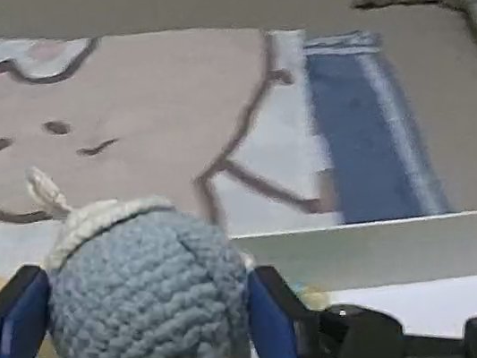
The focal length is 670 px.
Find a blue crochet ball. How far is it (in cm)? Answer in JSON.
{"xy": [146, 305], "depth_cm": 11.7}
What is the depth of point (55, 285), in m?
0.13
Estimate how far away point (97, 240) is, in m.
0.13
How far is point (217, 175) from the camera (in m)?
0.48
